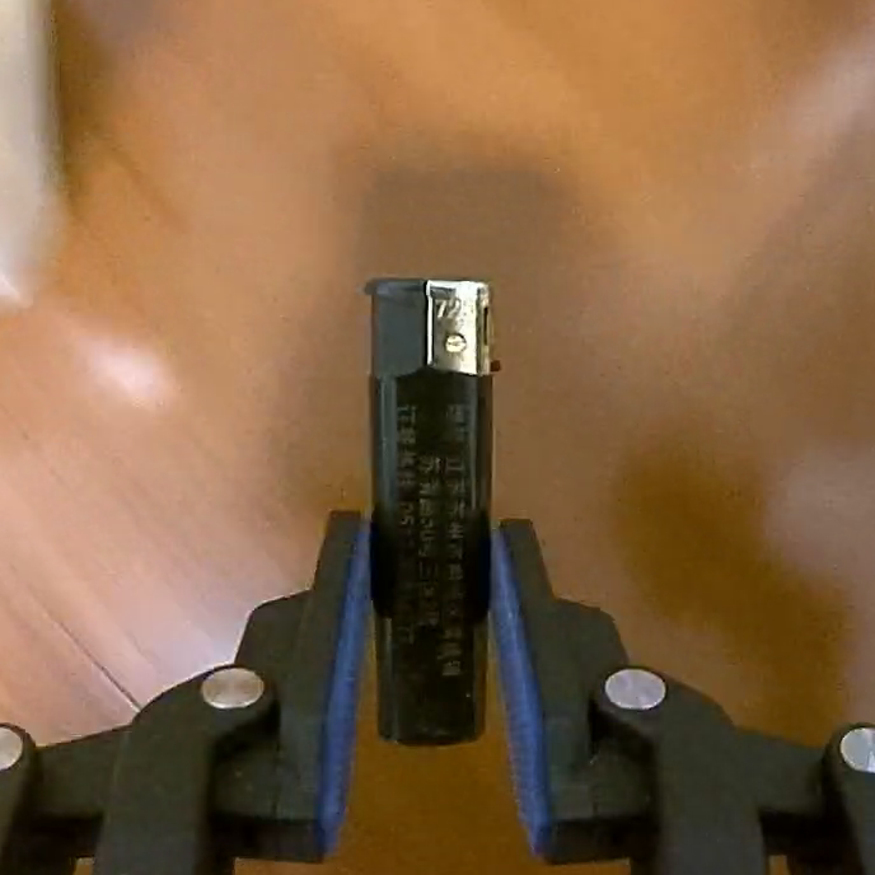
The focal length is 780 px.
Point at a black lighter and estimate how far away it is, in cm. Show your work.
Pixel: (427, 487)
Edge pixels: (371, 513), (490, 512)
Apparent size = √((490 − 371)² + (513 − 512)²) = 119 px
True size ≈ 1.9 cm
Depth = focal length × true size / apparent size = 780 × 1.9 / 119 = 12.5 cm
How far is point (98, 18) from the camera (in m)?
0.241
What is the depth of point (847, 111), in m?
0.250
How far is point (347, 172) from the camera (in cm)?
23.2
